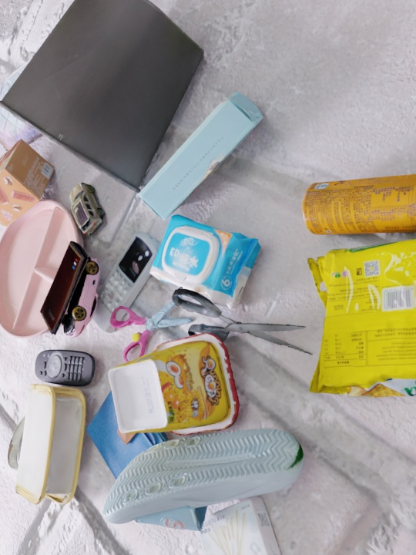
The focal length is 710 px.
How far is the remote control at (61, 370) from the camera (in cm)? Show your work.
Edges: (34, 364), (95, 371)
Real size across the view ≈ 9.0 cm
Apparent size = √((95 − 34)² + (371 − 364)²) = 61 px
Depth = focal length × real size ÷ apparent size = 710 × 9.0 ÷ 61 = 104.8 cm
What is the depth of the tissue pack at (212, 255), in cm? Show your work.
Edges: (161, 242), (249, 276)
Real size across the view ≈ 11.8 cm
Apparent size = √((249 − 161)² + (276 − 242)²) = 94 px
Depth = focal length × real size ÷ apparent size = 710 × 11.8 ÷ 94 = 89.1 cm
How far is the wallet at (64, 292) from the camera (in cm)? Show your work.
Edges: (83, 249), (48, 330)
Real size across the view ≈ 12.9 cm
Apparent size = √((83 − 48)² + (330 − 249)²) = 88 px
Depth = focal length × real size ÷ apparent size = 710 × 12.9 ÷ 88 = 104.1 cm
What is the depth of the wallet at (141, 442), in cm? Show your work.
Edges: (108, 393), (149, 448)
Real size across the view ≈ 8.9 cm
Apparent size = √((149 − 108)² + (448 − 393)²) = 69 px
Depth = focal length × real size ÷ apparent size = 710 × 8.9 ÷ 69 = 91.6 cm
